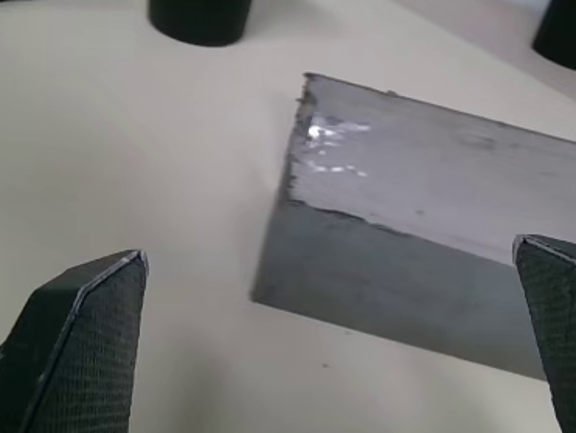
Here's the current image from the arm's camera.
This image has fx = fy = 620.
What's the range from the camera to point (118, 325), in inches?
3.3 inches
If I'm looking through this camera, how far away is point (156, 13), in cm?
34.7 centimetres
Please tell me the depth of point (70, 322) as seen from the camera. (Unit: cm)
6.9 centimetres
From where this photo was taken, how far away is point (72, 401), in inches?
2.6 inches
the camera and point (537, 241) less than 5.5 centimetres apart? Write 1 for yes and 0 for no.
0
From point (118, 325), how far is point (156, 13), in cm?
29.7 centimetres
